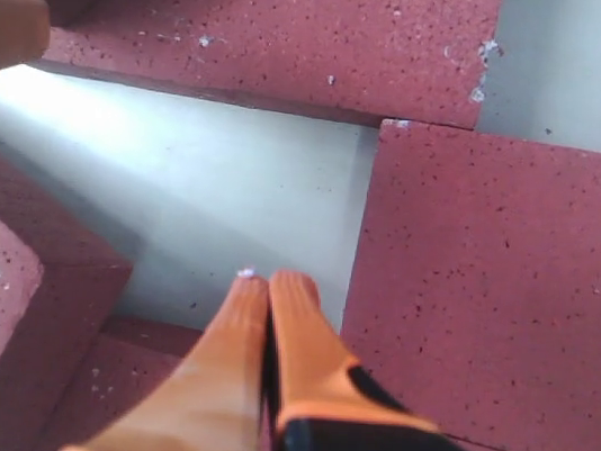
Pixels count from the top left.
Question: Measure how far the flat brick located at [500, 259] is from the gripper's fingertips.
[A] 1.7 in
[B] 5.2 in
[C] 3.0 in
[D] 1.0 in
Answer: [B] 5.2 in

